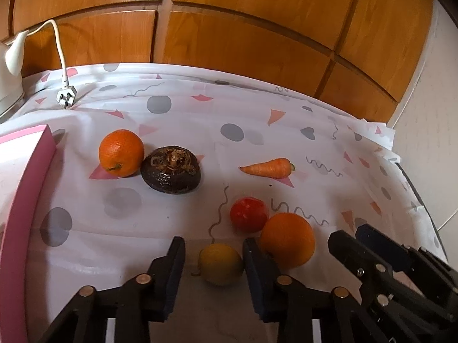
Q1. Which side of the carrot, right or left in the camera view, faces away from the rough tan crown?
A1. Right.

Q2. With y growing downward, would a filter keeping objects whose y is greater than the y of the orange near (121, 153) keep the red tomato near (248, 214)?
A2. Yes.

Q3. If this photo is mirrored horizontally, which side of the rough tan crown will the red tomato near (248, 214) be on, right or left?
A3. Left.

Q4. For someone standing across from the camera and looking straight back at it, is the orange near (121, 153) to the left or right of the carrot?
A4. Right.

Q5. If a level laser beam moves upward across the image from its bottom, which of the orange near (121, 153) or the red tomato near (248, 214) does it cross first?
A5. The red tomato.

